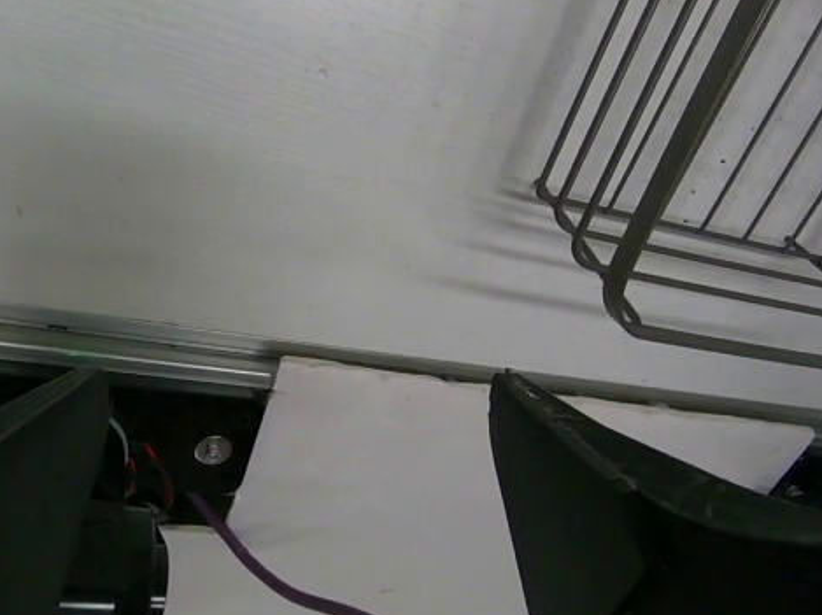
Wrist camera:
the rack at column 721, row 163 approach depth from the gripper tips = 20.6 cm
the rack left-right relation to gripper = Right
